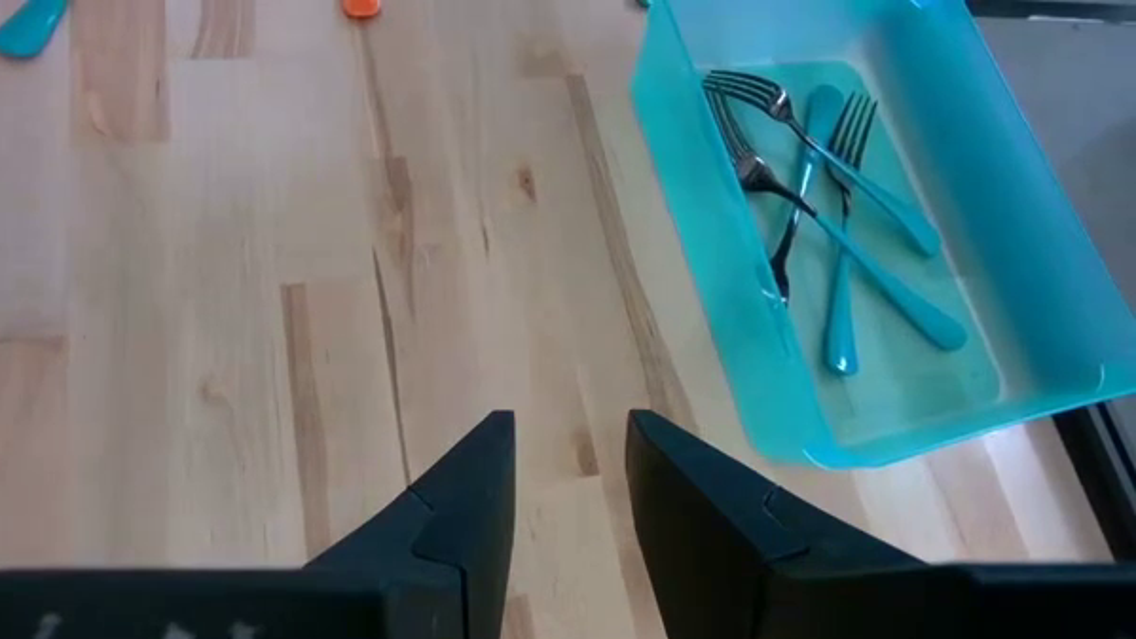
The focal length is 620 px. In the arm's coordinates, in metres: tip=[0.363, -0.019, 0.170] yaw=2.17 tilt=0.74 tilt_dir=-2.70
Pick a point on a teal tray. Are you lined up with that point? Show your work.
Teal tray: at (1015, 277)
Going straight down, the gripper lands at: (488, 521)
Error right in the image ≈ 0.289 m
Error up in the image ≈ 0.134 m
Image right, in the arm's axes = (cos(yaw), sin(yaw)) = (cos(2.17), sin(2.17)) = (-0.564, 0.826)
Image up, in the arm's axes = (-sin(yaw), cos(yaw)) = (-0.826, -0.564)
Move = error right * image right + error up * image up = 0.289 * (-0.564, 0.826) + 0.134 * (-0.826, -0.564) = (-0.274, 0.163) m
Target = tip + move = (0.363, -0.019) + (-0.274, 0.163) = (0.089, 0.144) m
Length of the move = sqrt((-0.274)^2 + 0.163^2) = 0.319 m
Lined up (within 0.02 m)? 0.319 >= 0.02, so no
